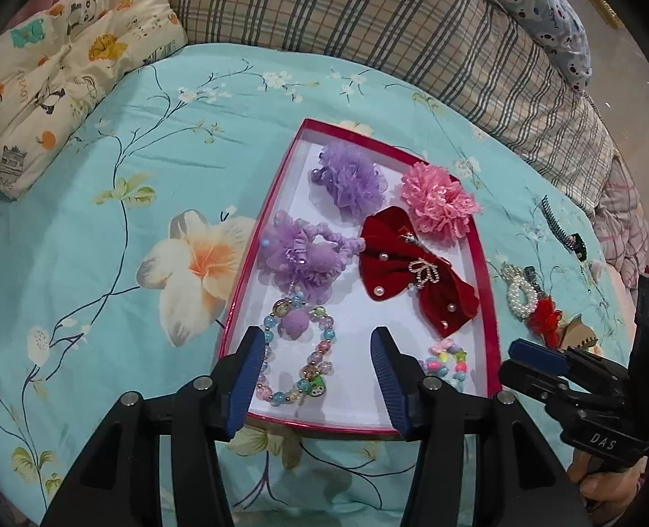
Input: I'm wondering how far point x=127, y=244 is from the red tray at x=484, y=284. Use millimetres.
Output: 315
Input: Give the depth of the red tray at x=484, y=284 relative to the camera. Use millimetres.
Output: 218
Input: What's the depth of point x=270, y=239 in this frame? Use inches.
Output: 6.7
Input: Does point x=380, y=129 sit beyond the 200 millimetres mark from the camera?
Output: yep
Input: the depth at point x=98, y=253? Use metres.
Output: 0.148
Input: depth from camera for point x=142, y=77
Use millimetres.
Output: 245
